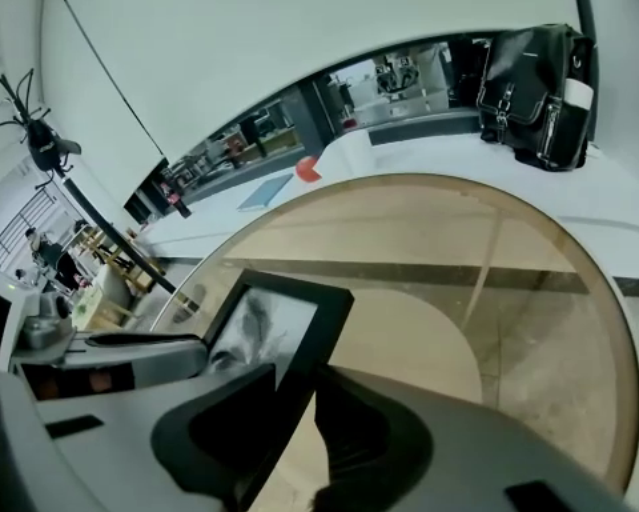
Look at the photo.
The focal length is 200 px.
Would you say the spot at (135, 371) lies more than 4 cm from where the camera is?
yes
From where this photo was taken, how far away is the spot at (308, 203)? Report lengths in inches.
Roughly 16 in from the viewpoint.
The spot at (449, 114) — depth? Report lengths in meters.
Roughly 0.53 m.
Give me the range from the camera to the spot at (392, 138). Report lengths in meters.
Approximately 0.62 m.
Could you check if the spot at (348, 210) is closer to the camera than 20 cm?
no
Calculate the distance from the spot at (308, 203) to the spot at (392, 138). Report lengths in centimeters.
Around 44 cm.
